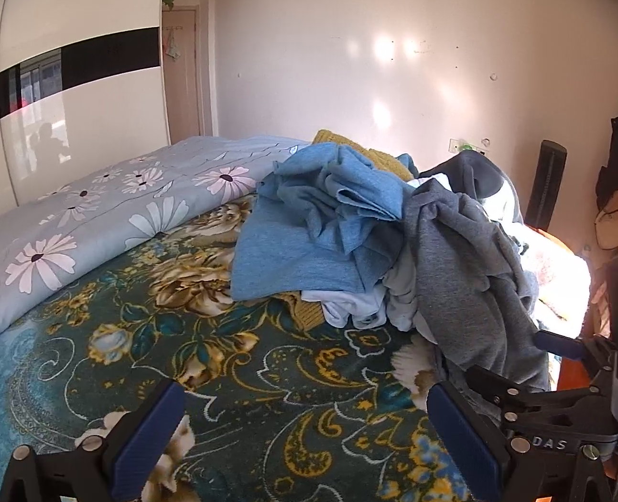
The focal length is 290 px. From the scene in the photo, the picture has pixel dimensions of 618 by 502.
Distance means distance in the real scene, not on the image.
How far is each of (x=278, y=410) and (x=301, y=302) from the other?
0.131 meters

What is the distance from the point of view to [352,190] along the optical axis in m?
0.225

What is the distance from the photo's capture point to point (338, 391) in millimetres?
263

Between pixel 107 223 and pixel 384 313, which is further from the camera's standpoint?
pixel 107 223

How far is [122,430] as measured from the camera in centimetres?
6.1

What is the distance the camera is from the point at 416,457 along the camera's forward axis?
7.90 inches

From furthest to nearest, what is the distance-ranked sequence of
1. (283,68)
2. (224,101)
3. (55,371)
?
(224,101) → (283,68) → (55,371)

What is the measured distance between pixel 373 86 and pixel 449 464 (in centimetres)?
204.1

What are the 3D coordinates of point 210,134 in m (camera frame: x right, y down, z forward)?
(-1.137, -1.403, 3.139)

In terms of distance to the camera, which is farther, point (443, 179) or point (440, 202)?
point (443, 179)

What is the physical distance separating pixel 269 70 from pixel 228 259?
245.9 centimetres

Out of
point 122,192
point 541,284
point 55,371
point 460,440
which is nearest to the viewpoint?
point 460,440

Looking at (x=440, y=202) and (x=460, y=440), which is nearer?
(x=460, y=440)

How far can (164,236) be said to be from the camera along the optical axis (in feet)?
1.828

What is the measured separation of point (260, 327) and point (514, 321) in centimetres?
28.2

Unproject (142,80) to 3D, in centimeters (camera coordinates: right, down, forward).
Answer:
(-96.9, -106.9, 133.9)

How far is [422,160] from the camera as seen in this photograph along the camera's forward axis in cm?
171.0

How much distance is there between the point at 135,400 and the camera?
0.242m

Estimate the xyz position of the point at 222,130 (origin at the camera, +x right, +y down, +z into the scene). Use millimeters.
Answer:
(-961, -1397, 3059)

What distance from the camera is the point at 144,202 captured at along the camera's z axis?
0.574 m

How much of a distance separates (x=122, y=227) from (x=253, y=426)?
46.5cm

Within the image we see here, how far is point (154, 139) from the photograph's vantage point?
155.8 cm

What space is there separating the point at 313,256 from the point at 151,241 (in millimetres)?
390
